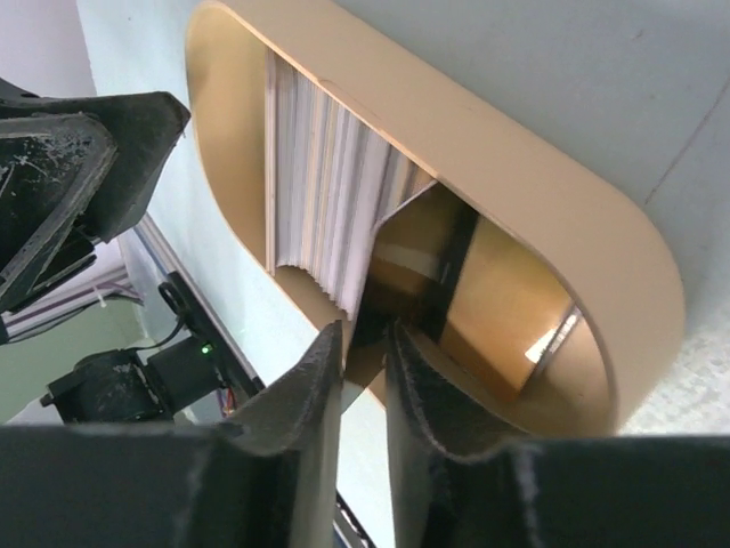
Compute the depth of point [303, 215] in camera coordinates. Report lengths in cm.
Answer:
~17.8 cm
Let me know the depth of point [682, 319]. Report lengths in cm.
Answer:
~11.2 cm
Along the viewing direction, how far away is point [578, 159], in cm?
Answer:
~12.8 cm
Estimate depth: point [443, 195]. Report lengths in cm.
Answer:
~12.9 cm
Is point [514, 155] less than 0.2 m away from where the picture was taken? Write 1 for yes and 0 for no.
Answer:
1
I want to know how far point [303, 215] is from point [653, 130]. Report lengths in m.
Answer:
~0.111 m
